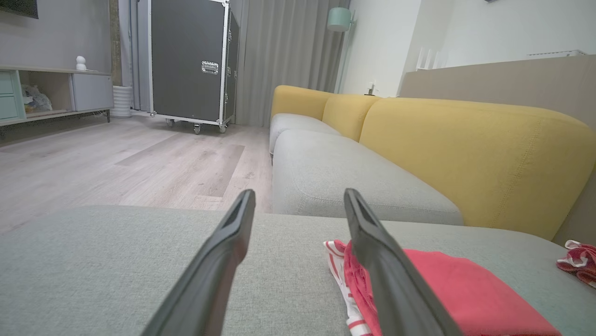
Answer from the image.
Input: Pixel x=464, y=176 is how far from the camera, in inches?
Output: The camera is 29.9 inches from pixel x=464, y=176.
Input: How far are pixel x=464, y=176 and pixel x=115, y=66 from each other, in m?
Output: ~3.353 meters
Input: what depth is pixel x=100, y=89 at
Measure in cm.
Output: About 209.4 centimeters.
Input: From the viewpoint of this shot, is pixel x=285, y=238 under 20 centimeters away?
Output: No.
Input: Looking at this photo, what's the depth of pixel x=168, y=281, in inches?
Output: Maybe 9.1 inches.
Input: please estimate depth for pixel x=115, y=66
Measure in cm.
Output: 245.5 centimeters from the camera.
